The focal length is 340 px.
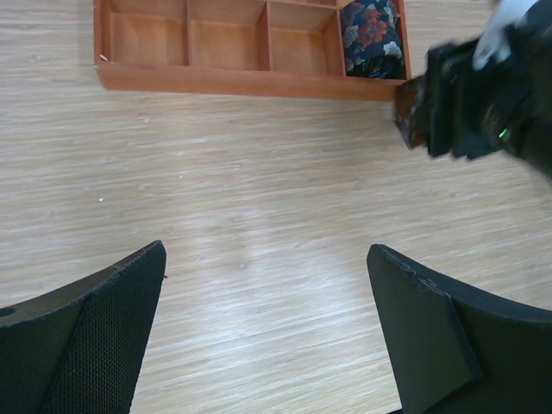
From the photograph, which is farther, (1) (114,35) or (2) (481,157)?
(1) (114,35)

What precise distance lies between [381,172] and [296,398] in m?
0.286

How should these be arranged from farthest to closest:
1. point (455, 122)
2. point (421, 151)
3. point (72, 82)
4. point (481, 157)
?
1. point (421, 151)
2. point (72, 82)
3. point (481, 157)
4. point (455, 122)

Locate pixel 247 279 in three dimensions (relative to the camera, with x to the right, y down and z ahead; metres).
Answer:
(-0.032, 0.078, 0.374)

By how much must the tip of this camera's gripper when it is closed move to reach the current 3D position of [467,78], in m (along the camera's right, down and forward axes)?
(0.145, -0.115, 0.099)

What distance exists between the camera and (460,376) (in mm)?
80

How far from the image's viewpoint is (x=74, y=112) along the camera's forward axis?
347mm

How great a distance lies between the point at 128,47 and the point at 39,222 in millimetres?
205

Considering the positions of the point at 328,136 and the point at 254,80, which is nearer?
the point at 254,80

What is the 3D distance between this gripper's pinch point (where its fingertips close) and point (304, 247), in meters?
0.249

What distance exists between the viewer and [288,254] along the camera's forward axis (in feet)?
1.276

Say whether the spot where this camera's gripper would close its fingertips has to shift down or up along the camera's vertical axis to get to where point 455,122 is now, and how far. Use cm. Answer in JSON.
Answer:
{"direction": "up", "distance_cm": 8.9}

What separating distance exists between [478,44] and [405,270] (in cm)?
21.7

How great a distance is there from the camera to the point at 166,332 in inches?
13.67

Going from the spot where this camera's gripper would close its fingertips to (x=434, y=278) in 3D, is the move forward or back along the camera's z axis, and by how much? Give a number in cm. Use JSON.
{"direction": "back", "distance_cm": 4.7}

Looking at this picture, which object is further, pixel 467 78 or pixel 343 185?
pixel 343 185

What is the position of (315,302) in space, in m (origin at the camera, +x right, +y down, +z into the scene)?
(0.044, 0.108, 0.391)

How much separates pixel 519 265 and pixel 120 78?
0.557m

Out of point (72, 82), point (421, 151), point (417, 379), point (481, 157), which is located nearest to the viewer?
point (417, 379)

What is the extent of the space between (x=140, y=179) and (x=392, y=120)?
1.052 ft

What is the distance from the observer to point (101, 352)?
0.093 m

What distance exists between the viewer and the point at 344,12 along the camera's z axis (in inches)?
14.85

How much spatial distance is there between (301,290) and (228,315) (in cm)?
8.6

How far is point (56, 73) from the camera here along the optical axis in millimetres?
347

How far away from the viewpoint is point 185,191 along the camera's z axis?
36.7cm

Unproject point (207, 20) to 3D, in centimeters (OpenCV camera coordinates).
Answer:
(-8.0, -21.7, 38.7)

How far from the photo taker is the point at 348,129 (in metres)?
0.425
